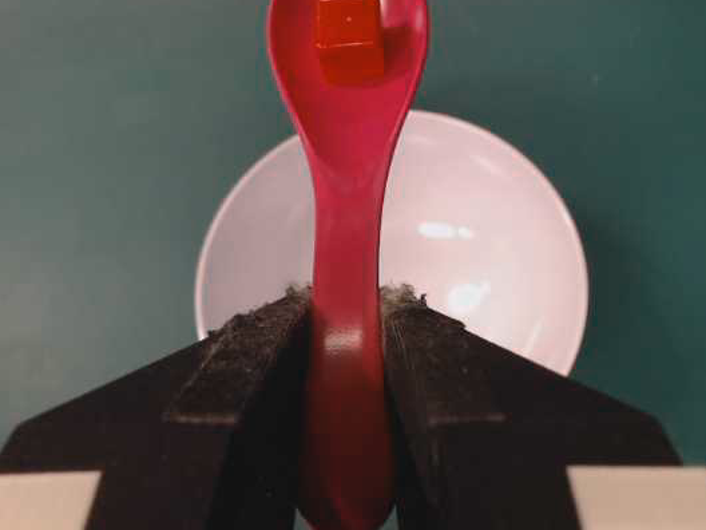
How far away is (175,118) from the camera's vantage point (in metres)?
0.462

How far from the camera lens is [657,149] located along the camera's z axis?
428 mm

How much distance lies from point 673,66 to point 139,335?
30.0 centimetres

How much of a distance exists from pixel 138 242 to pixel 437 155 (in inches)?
6.22

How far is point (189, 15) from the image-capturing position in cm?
48.6

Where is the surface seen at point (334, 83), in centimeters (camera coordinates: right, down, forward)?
(-0.3, -3.5, 16.8)

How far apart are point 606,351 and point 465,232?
0.273ft

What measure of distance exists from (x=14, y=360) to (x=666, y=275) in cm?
31.3

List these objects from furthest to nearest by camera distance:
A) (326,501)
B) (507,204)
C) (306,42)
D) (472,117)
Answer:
(472,117) → (507,204) → (306,42) → (326,501)

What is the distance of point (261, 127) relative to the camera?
1.489 ft

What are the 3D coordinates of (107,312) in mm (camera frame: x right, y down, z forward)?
(-120, 23, 424)

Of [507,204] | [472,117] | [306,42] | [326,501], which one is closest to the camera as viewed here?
[326,501]

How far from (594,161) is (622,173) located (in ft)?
0.048

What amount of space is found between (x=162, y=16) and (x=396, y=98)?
14.07 inches

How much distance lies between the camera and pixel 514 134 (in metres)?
0.439

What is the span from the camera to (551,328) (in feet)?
1.161

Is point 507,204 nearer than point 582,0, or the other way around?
point 507,204

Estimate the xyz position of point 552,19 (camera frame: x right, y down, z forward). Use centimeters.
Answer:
(10.6, -13.0, 46.2)

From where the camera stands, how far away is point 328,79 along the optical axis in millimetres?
168

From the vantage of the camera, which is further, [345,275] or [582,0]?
[582,0]

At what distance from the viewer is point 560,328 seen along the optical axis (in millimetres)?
346

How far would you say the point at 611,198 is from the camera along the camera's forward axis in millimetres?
421
